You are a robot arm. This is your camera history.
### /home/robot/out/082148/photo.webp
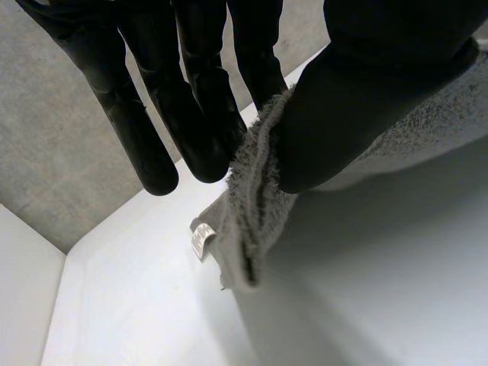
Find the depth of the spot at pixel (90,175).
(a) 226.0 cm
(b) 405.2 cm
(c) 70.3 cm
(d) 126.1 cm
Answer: (c)
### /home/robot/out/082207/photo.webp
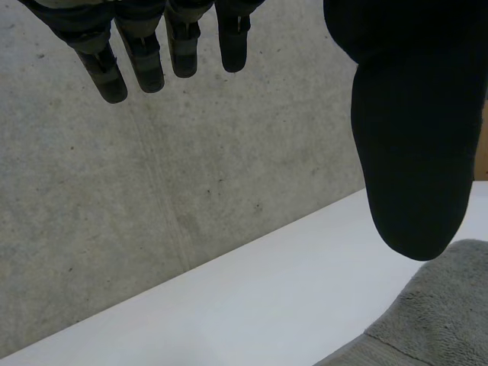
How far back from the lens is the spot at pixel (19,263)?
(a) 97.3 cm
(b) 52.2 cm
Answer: (b)
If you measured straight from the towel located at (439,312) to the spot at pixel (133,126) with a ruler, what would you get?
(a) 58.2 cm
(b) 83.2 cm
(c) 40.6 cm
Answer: (a)
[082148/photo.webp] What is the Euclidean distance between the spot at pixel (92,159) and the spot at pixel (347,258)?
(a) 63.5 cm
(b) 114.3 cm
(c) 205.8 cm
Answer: (a)
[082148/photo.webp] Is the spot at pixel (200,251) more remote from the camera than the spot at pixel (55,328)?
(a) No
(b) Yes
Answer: (a)
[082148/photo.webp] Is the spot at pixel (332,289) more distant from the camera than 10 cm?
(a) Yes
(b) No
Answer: (a)
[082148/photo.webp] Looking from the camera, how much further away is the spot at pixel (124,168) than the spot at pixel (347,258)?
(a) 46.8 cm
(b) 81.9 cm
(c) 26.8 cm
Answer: (a)
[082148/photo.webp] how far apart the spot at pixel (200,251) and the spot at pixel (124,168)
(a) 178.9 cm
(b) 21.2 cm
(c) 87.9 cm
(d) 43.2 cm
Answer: (d)
